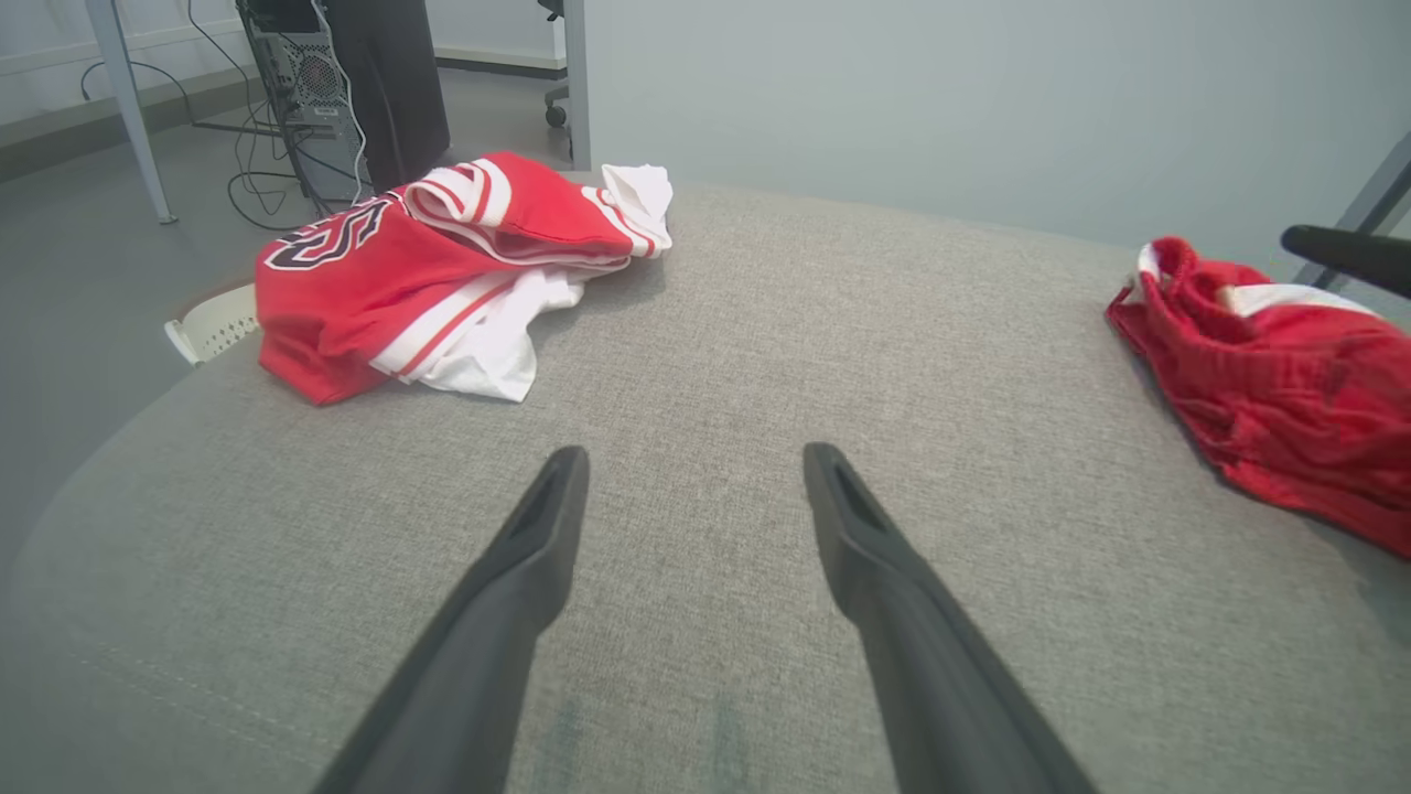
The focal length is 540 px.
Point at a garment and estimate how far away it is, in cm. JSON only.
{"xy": [404, 288], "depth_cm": 23.2}
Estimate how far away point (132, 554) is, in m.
0.184
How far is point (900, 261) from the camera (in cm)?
34.3
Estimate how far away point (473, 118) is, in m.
1.813
